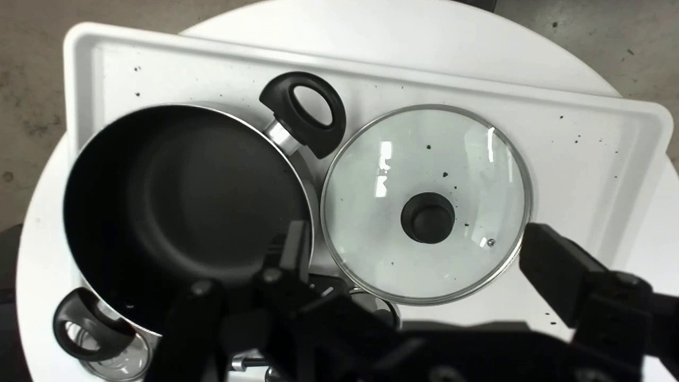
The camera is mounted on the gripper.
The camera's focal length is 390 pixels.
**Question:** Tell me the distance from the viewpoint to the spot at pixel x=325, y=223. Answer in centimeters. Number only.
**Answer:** 48.8

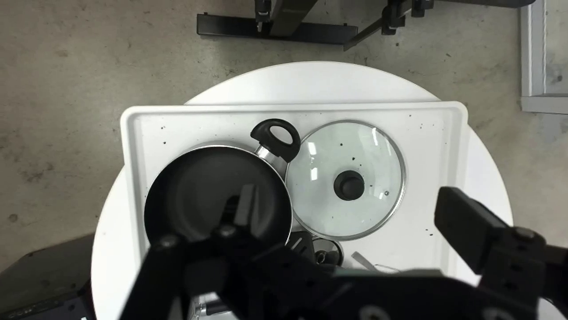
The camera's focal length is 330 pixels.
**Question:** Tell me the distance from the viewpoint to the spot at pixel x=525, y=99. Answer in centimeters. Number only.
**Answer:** 154.8

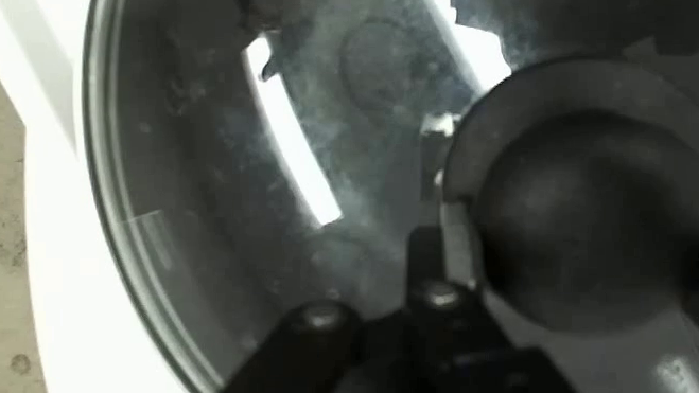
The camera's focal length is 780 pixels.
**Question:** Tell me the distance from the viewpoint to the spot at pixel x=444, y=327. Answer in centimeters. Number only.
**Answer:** 11.7

